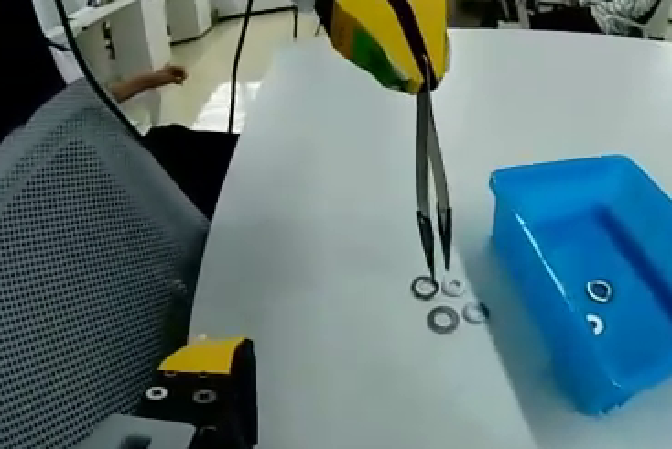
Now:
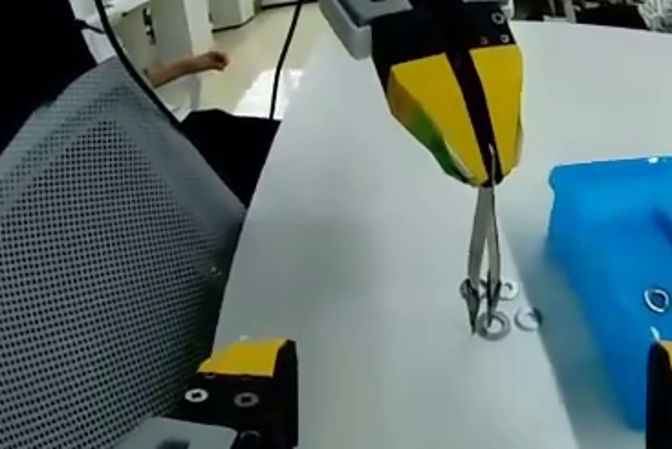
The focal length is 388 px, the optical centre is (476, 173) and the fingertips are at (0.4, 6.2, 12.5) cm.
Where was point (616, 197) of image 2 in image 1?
[555, 196]
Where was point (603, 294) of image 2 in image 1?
[546, 287]
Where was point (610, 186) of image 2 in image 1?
[550, 186]
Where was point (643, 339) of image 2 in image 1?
[585, 328]
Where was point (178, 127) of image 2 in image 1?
[141, 142]
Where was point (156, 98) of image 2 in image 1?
[120, 113]
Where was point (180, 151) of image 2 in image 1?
[145, 165]
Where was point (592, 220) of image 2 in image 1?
[533, 219]
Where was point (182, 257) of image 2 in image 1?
[151, 269]
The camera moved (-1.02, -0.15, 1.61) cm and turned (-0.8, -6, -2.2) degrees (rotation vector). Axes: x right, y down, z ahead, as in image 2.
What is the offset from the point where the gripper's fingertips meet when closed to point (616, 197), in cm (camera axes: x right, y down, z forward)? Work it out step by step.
Same point in image 1: (555, 196)
Lens distortion: too large to triangulate
Estimated depth ≈ 26.5 cm
Right of the camera ≈ 10.0 cm
Down from the camera ≈ 1.7 cm
From the fingertips = (right, down, depth) - fingertips = (10.0, 1.7, 26.5) - (0.4, 6.2, 12.5) = (9.6, -4.5, 14.0) cm
Between the fingers? no
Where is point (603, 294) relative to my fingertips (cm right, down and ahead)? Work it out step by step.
Same point in image 1: (546, 287)
Lens distortion: too large to triangulate
Estimated depth ≈ 18.7 cm
Right of the camera ≈ 6.6 cm
Down from the camera ≈ 6.3 cm
From the fingertips = (right, down, depth) - fingertips = (6.6, 6.3, 18.7) - (0.4, 6.2, 12.5) = (6.2, 0.1, 6.2) cm
Between the fingers? no
